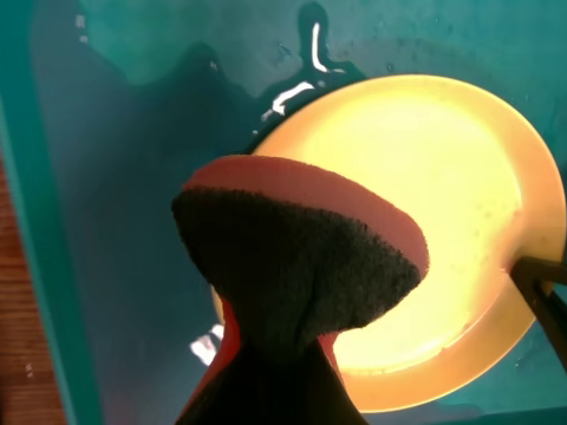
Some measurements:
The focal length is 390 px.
Depth estimate for the spot at pixel [75, 167], please.
18.6 cm
How far back from the lens is the spot at pixel [351, 73]?
18.9 cm
Any idea how far the spot at pixel [351, 73] is from the spot at pixel [286, 203]?
13.4 cm
what is distance between the spot at pixel [251, 91] and the spot at pixel [384, 353]
17.4 cm
